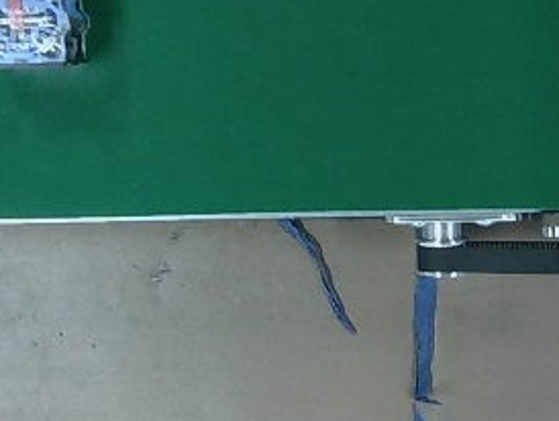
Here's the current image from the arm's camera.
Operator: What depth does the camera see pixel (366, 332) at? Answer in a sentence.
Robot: Measured from the camera, pixel (366, 332) is 42.3 centimetres away.
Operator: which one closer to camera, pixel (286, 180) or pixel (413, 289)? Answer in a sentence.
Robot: Between pixel (286, 180) and pixel (413, 289), the one closer to the camera is pixel (286, 180).
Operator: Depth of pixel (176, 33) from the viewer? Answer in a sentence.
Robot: The estimated depth of pixel (176, 33) from the camera is 34.8 centimetres.
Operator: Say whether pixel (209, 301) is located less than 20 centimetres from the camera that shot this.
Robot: no
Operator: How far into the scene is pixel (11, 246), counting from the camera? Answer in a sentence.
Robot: Pixel (11, 246) sits 42.8 centimetres from the camera.
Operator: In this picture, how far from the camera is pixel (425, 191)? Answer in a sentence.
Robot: The depth of pixel (425, 191) is 34.6 centimetres.
